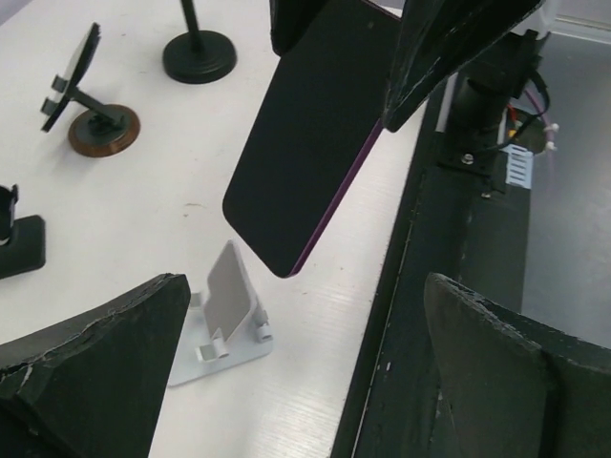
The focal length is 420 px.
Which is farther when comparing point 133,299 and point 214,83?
point 214,83

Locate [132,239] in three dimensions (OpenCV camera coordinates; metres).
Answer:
(-0.197, 0.012, 0.469)

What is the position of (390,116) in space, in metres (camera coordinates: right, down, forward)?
(0.037, -0.048, 0.178)

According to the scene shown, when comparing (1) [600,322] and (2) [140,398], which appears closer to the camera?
(2) [140,398]

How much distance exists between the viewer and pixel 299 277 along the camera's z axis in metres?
0.45

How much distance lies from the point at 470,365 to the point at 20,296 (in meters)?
0.47

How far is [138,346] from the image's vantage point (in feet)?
0.36

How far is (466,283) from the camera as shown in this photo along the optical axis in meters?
0.45

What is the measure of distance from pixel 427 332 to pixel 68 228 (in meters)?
0.42

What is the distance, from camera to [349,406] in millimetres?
381

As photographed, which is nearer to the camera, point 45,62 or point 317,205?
point 317,205

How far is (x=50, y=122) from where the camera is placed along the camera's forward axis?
1.524 ft

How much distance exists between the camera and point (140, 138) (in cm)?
55.1

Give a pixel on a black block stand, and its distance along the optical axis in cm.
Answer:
(2, 256), 44.7 cm

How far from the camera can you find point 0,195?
416 mm

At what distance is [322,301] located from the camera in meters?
0.43

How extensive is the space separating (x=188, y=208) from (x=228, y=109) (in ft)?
0.56

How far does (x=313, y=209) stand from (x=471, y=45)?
4.11 inches
